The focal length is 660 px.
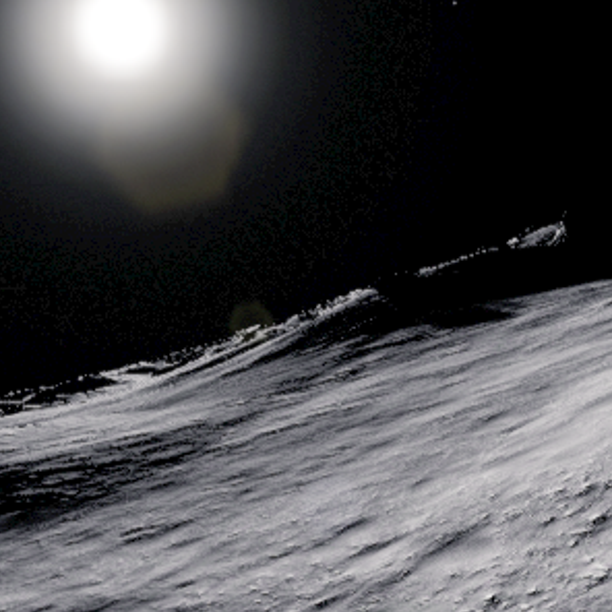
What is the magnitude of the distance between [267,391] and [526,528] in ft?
60.2

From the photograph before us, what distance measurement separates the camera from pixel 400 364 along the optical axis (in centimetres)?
2159

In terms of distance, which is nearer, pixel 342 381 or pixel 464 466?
pixel 464 466

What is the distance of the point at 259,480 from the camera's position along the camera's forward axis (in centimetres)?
1254

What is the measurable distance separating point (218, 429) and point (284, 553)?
38.1ft

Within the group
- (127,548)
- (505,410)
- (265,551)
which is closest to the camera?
(265,551)

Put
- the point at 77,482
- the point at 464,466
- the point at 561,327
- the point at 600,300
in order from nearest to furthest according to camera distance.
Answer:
the point at 464,466 < the point at 77,482 < the point at 561,327 < the point at 600,300

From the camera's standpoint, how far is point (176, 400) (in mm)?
29716

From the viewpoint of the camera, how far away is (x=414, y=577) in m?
5.93

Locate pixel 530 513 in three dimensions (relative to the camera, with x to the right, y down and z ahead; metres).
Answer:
(2.19, 2.07, 6.31)

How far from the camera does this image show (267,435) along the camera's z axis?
16679 millimetres

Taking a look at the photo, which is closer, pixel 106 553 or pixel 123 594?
pixel 123 594

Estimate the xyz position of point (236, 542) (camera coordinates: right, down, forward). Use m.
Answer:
(-1.03, 3.53, 9.28)

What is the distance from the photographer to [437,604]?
5.15m

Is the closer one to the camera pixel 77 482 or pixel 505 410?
pixel 505 410

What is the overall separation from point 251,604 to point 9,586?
19.4 feet

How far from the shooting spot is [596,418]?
8.53 meters

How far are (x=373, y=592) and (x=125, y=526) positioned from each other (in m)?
7.54

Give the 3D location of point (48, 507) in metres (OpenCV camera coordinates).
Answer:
(-6.31, 5.00, 15.40)

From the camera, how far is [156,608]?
303 inches

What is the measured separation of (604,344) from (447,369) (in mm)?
4777

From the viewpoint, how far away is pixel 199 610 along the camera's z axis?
23.6 ft

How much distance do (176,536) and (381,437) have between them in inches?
178
